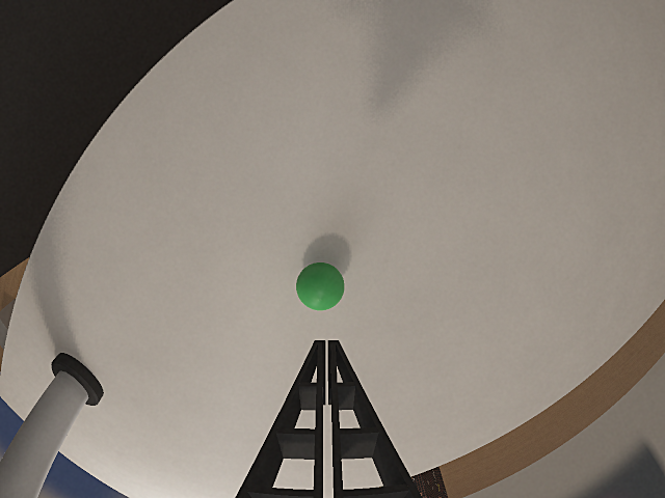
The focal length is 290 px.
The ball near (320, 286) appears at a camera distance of 18 cm.
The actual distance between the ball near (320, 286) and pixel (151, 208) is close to 14 cm.
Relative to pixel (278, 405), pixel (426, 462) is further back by 9 cm.
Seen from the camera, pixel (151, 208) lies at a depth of 18 cm.
